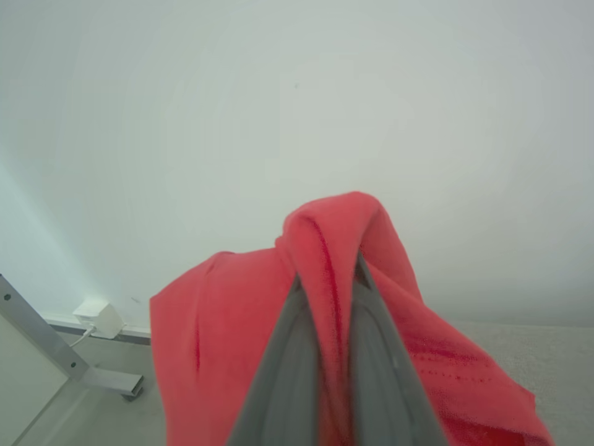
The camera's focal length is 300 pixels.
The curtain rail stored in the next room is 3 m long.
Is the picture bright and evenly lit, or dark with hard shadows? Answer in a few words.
Bright and evenly lit

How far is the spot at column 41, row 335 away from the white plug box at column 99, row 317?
5.9 inches

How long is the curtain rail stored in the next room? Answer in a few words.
3 m

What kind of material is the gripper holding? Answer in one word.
Fabric

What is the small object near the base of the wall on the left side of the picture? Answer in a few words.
A white box with a cable

